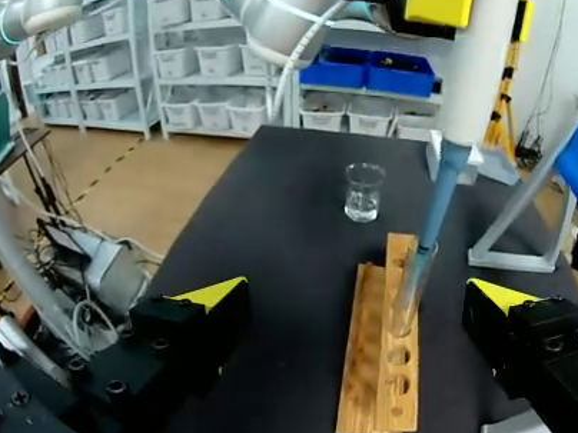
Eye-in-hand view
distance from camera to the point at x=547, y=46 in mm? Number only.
1430
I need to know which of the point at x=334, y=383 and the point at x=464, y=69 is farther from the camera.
point at x=334, y=383
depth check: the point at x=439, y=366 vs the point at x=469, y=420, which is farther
point at x=439, y=366
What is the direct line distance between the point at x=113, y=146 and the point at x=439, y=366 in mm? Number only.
2951
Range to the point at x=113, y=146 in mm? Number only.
2458
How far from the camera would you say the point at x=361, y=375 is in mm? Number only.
297
